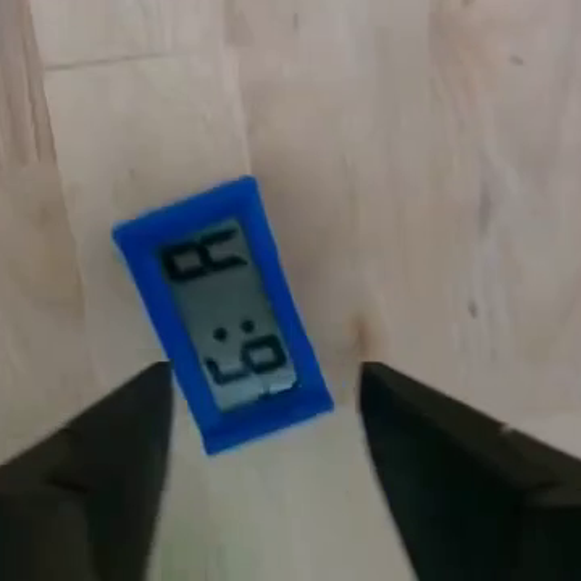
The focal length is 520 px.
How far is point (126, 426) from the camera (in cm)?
7.4
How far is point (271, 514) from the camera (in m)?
0.154
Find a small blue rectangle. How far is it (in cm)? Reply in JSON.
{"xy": [200, 250], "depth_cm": 11.8}
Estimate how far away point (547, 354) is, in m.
0.145
